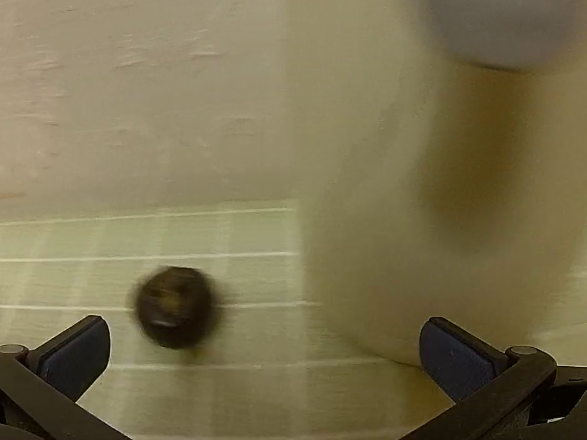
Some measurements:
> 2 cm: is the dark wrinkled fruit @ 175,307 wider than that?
Yes.
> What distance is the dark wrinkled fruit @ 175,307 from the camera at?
19.8 cm.
